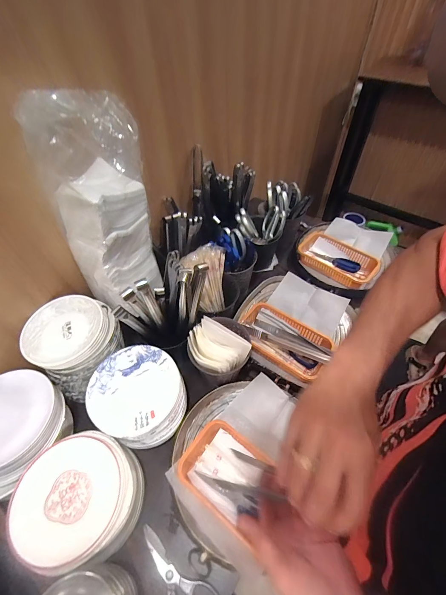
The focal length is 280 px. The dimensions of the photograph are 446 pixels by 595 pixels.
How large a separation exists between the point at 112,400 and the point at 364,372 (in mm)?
459

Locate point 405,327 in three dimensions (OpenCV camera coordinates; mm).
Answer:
(221, 37, 337)

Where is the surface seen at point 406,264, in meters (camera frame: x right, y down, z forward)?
(0.239, -0.043, 0.365)

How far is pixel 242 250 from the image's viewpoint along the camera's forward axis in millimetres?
788

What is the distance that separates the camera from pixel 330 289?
2.642 feet

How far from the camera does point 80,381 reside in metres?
0.593

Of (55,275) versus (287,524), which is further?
(55,275)

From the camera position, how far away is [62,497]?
1.530 feet

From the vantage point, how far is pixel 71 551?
16.61 inches

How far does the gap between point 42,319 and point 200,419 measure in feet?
1.326

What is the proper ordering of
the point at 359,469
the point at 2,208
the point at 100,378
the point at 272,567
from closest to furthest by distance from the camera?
the point at 359,469 < the point at 272,567 < the point at 2,208 < the point at 100,378

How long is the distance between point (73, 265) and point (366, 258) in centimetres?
80.2

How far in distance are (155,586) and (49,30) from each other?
0.938 m

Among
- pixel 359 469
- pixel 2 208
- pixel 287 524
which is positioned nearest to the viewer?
pixel 359 469

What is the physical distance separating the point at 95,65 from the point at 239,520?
34.90 inches

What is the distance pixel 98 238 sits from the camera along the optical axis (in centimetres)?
51.1

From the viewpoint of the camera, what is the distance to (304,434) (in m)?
0.271

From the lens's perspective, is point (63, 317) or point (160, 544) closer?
point (160, 544)

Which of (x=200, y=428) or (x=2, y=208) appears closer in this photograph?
(x=2, y=208)

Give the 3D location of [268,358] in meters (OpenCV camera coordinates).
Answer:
(0.112, 0.150, 0.690)

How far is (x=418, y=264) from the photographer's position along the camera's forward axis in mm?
357

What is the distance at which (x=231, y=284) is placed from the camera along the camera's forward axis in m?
0.758

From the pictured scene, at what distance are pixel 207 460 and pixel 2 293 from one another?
517mm
